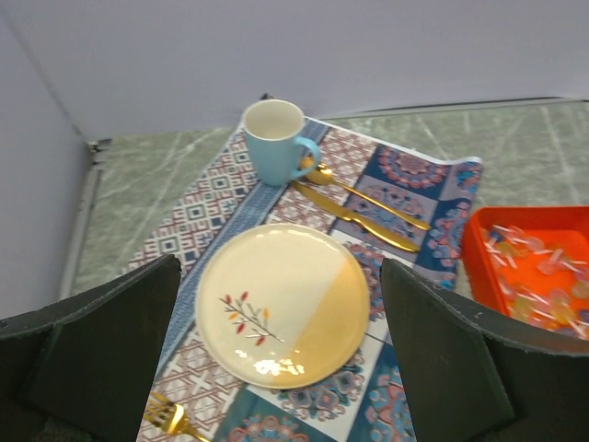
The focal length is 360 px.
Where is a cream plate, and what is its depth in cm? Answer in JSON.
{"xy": [282, 298], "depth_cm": 43.8}
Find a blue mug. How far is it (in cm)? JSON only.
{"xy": [272, 122], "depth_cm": 50.7}
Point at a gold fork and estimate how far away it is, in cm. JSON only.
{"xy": [167, 414], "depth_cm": 37.0}
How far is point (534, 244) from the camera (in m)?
0.48
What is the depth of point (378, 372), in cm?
39.7
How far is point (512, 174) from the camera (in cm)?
56.4
